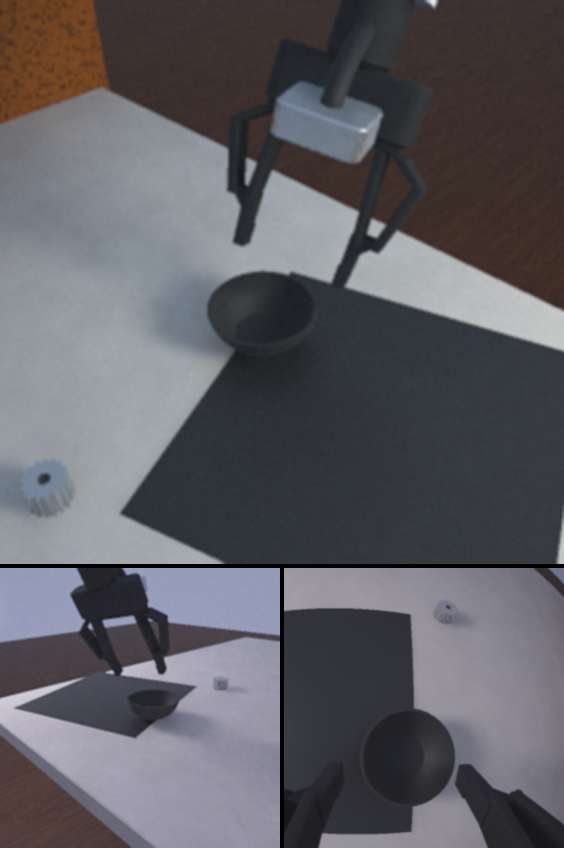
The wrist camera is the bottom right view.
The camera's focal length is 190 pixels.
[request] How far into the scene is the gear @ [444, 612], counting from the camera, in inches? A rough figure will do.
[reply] The depth is 9 inches.
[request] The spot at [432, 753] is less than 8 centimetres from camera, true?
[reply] No
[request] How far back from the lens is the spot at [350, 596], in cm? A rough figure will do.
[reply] Estimated at 22 centimetres.
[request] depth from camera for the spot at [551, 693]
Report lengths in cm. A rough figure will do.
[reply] 32 centimetres, roughly.
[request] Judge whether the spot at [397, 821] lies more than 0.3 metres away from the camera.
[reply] No
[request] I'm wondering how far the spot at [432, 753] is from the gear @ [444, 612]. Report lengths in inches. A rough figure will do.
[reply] Approximately 7 inches.
